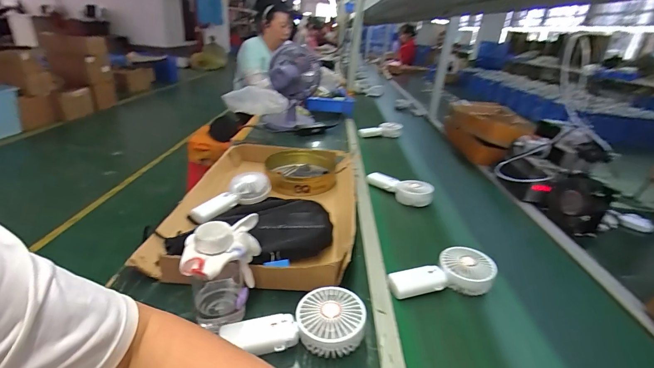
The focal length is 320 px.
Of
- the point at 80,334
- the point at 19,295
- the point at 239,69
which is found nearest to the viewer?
the point at 19,295

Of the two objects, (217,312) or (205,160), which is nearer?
(217,312)

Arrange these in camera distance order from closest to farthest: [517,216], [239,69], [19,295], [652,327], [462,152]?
[19,295], [652,327], [517,216], [462,152], [239,69]

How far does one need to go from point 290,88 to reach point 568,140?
38.49 inches

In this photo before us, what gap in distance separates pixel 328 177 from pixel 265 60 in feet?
3.72

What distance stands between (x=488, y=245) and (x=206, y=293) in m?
0.66

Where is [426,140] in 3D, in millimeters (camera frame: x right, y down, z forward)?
(458, -202, 1489)

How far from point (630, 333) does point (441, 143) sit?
0.97 metres

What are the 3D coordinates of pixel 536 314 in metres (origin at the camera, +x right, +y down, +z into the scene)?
(0.416, 0.259, 0.644)

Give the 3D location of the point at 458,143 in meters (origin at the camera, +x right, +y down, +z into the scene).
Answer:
(0.498, -0.152, 1.228)

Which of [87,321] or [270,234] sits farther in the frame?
[270,234]

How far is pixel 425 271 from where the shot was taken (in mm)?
546

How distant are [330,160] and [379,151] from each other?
0.44 meters

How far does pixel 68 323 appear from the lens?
23.1 cm

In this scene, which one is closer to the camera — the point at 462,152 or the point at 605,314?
the point at 605,314

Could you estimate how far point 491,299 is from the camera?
1.799ft

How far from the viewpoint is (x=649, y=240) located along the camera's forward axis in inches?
31.39

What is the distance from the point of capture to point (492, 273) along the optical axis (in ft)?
1.74

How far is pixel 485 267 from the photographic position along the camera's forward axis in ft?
1.76

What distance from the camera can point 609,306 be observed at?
577mm

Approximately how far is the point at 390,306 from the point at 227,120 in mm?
1278

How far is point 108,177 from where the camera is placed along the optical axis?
6.970 feet

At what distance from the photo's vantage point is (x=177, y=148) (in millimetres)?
2355
